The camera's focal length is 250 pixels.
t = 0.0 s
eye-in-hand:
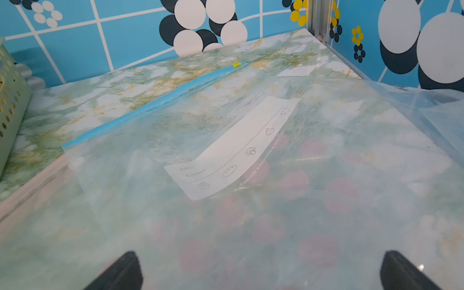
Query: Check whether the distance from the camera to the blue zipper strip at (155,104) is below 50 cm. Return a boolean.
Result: True
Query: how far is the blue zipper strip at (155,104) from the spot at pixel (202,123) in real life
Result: 8.6 cm.
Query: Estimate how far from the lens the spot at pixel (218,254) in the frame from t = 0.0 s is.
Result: 21.4 cm.
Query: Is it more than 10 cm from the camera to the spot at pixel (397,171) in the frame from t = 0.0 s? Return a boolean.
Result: True
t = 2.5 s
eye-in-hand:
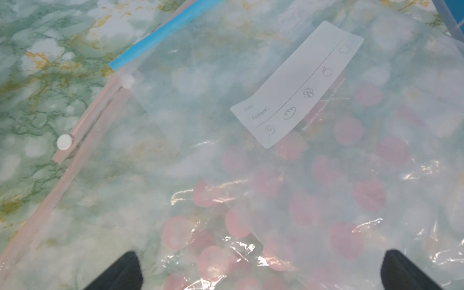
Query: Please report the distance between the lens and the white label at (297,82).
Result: 27.6 cm.
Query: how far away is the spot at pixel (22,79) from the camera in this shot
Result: 31.4 cm.
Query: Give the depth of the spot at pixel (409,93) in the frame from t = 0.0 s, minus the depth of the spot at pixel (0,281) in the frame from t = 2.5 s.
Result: 4.9 cm.
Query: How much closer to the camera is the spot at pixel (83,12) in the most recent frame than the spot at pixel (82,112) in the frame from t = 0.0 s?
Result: 5.2 cm.
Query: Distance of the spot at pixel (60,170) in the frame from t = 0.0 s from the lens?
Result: 30.5 cm.
